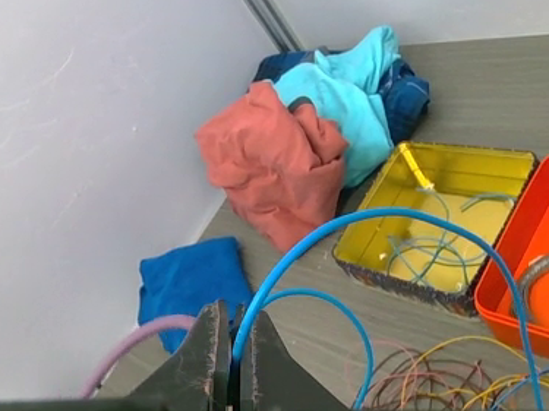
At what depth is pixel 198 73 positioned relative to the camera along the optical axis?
3.029 feet

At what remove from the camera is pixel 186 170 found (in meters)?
0.937

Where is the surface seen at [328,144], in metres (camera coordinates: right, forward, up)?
(0.060, 0.657, 0.068)

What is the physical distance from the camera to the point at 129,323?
2.962 ft

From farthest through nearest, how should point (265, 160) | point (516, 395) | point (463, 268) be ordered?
1. point (265, 160)
2. point (463, 268)
3. point (516, 395)

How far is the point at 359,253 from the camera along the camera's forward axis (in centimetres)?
66.5

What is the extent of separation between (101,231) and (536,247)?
1.919 ft

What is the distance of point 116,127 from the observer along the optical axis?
84.0cm

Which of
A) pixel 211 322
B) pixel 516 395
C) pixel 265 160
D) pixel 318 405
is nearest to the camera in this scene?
pixel 318 405

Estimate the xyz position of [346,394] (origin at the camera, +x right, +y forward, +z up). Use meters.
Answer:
(0.074, 0.580, -0.195)

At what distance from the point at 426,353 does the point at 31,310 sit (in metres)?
0.547

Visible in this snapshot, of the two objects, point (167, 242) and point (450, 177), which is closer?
point (450, 177)

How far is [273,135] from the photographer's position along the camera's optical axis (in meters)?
0.671

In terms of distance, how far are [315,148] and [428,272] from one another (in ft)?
0.609

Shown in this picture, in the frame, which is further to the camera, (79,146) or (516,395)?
(79,146)

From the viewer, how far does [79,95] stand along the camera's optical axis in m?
0.795

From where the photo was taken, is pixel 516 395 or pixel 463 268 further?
pixel 463 268

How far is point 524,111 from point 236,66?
1.551ft

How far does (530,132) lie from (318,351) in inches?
13.49

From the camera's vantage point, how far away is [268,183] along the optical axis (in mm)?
717

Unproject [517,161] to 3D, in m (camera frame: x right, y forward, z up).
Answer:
(0.245, 0.594, 0.043)

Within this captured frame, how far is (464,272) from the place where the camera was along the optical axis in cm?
58.9

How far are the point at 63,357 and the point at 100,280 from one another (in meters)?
0.129
